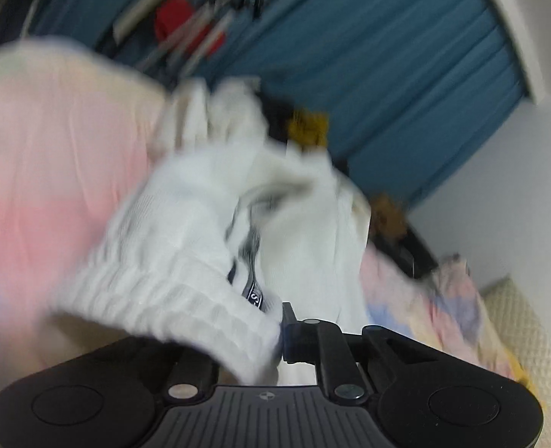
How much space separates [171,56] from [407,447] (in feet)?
5.02

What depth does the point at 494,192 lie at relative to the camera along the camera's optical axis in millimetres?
1679

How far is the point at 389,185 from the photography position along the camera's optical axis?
6.705 ft

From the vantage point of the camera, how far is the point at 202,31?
1.13m

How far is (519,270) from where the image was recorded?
1329 millimetres

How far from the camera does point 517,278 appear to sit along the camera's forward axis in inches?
51.88

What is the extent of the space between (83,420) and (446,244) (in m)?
2.22

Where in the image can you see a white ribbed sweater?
[204, 242]

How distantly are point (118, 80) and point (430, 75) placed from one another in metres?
1.86

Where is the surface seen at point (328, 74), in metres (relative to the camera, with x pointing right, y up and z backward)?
(0.302, 0.846, -1.475)

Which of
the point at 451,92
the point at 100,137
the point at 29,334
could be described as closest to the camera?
the point at 29,334

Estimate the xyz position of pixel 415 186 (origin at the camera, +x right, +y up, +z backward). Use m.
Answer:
(1.095, 0.303, -2.100)

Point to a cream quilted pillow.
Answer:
(523, 337)

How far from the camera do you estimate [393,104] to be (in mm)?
1643

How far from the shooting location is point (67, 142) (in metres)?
0.24

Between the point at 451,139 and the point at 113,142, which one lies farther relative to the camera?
the point at 451,139

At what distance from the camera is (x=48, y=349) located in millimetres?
126

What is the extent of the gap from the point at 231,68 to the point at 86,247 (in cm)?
145.6

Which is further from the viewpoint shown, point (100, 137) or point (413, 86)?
point (413, 86)
